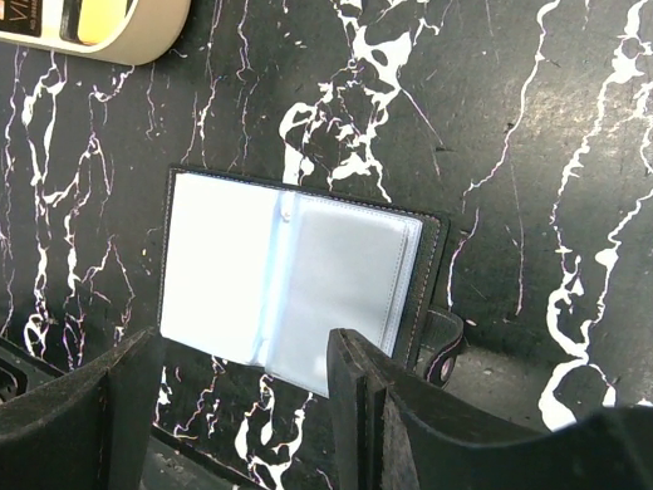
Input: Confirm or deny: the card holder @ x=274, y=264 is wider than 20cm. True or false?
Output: False
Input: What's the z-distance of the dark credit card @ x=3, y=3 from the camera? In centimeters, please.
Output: Maybe 30.3cm.
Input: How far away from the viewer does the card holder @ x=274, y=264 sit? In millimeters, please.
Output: Its depth is about 258mm.
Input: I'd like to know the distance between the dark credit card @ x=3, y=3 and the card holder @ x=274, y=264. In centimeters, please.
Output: Looks like 23.9cm.
